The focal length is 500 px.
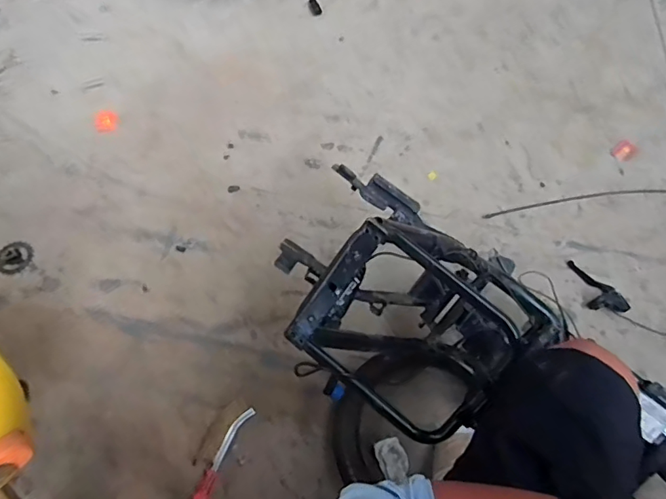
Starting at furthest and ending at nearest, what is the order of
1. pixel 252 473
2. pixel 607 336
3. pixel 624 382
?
pixel 607 336 → pixel 252 473 → pixel 624 382

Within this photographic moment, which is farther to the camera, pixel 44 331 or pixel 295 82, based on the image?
pixel 295 82

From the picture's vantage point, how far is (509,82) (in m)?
1.470

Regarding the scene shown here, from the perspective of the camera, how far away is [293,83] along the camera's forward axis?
146.8cm

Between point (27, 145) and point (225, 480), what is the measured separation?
99.3cm

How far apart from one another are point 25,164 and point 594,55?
162.8cm

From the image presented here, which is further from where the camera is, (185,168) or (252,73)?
(252,73)

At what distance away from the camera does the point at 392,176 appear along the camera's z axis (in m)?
1.329

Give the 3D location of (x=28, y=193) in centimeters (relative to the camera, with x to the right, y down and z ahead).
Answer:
(-74.7, -13.9, 129.0)

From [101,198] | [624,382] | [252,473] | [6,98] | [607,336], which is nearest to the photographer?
[624,382]

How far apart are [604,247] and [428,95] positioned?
2.076 ft

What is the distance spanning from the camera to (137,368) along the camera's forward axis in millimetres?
1081

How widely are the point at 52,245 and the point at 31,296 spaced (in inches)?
5.23

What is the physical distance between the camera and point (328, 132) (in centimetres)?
137.9

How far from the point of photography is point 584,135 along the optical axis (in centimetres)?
137.7

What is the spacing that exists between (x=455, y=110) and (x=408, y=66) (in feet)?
0.621

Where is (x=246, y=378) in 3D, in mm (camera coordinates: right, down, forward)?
(-182, 272, 1077)

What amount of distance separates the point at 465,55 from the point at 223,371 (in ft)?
3.734

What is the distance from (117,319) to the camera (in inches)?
45.34

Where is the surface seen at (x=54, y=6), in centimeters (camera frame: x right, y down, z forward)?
(-83.6, -73.6, 157.2)

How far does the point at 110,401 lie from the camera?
1.041 metres

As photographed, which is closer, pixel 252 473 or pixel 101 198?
pixel 252 473

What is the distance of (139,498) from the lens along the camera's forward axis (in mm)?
989
